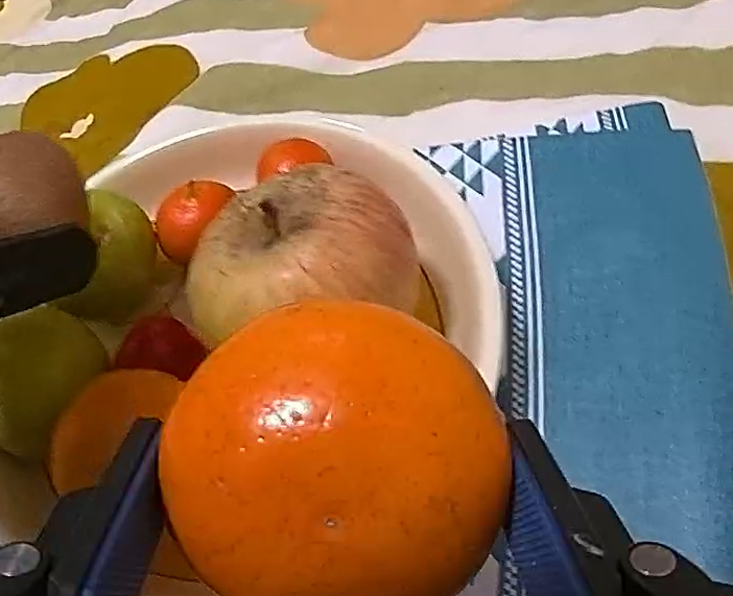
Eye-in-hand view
**Verify: the blue patterned cloth at column 621, row 290 has smaller depth from the camera than the apple at column 303, row 243.**
No

**Compute the depth of the spot at column 252, row 440 in camera coordinates. Give it in centimetres. Leave out the unit.**
9.1

**camera to the red fruit at column 162, row 348 distance pls
Give it in centimetres. Leave out the unit.**
19.6

**Check whether the distance from the camera to the spot at column 136, row 193 exceeds 63 cm.**
No

**Is the spot at column 32, row 517 less than 8 cm away from where the picture was taken?**
No

**Can you tell how far the spot at column 621, row 133 is from the camera? Give it in centimetres. Leave out the unit.**
25.6

**If I'm looking through this camera, how far away is the spot at column 325, row 243? Give it in centimetres. Leave out the unit.**
17.1

**Quick one: depth of the spot at column 7, row 52? Give it in centimetres. Leave out the unit.**
80.3

